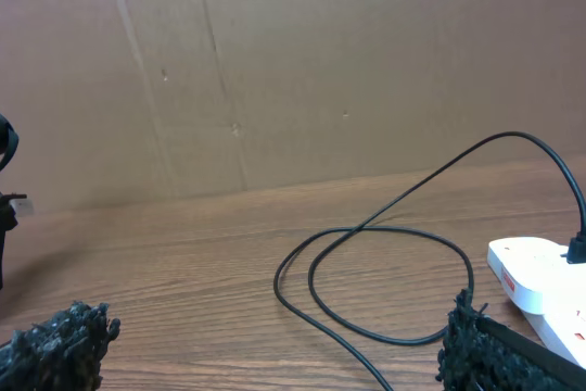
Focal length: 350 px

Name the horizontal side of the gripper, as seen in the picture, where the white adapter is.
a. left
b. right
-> b
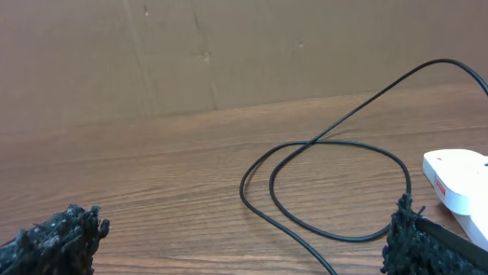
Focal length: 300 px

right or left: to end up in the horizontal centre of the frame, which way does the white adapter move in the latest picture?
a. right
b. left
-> b
